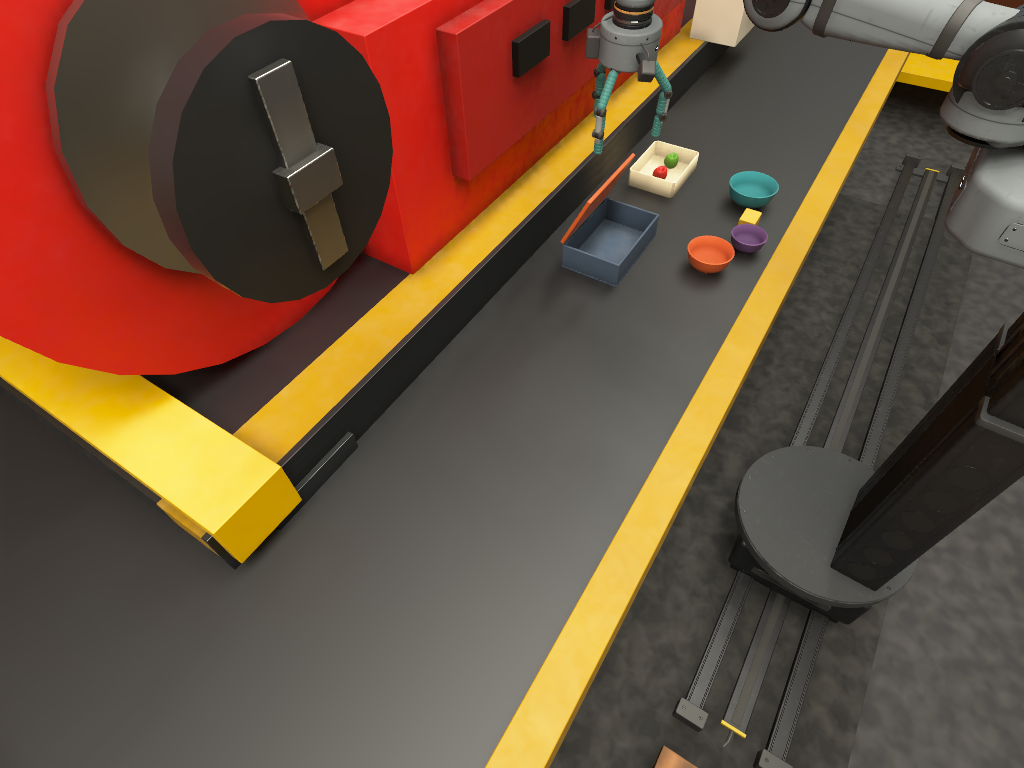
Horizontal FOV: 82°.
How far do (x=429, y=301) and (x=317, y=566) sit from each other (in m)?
0.49

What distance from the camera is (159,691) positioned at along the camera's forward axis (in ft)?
2.53

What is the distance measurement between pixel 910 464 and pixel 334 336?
3.806ft

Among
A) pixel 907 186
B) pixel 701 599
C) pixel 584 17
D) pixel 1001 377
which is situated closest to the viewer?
pixel 1001 377

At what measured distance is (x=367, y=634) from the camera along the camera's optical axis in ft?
2.66

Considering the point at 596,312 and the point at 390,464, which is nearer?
the point at 390,464

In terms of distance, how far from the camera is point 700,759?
4.543 feet

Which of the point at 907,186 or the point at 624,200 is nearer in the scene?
the point at 624,200

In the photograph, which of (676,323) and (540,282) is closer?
(676,323)

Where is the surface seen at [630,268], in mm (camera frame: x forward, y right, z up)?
(1267, 254, 248)

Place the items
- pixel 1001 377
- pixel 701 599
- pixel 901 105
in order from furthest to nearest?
pixel 901 105 > pixel 701 599 > pixel 1001 377

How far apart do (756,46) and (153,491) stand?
2.14 m

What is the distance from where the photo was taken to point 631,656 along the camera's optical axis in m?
1.53

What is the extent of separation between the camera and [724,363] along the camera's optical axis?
107.7cm

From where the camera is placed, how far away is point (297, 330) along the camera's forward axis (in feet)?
3.41

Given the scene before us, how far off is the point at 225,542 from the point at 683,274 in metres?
0.99

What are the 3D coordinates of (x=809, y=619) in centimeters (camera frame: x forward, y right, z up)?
(155.5, 78.3, -62.0)

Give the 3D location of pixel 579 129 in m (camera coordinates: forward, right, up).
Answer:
(1.449, 0.166, 0.624)

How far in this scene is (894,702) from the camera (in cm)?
146.3

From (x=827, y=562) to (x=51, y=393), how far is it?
5.343 ft

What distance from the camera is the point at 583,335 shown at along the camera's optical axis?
1.15 metres

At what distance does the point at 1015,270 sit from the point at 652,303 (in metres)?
2.20

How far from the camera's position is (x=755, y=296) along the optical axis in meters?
1.19
